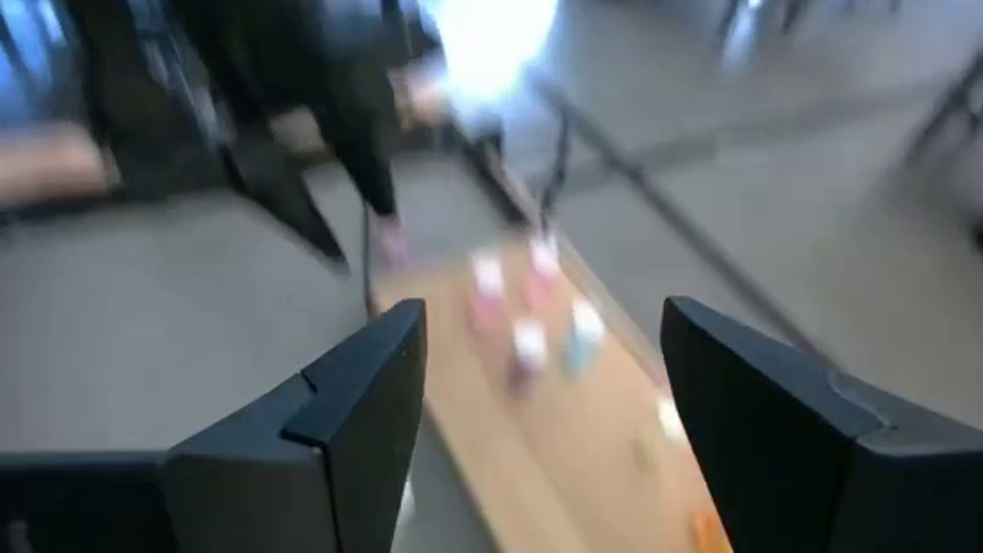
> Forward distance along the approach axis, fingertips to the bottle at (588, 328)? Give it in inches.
About 12.7 inches, forward only.
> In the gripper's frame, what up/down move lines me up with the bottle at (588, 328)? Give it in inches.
Shift 7.3 inches down.
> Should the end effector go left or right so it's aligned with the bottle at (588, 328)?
It's right for the bottle at (588, 328).
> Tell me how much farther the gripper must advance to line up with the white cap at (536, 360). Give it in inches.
11.5 inches ahead.
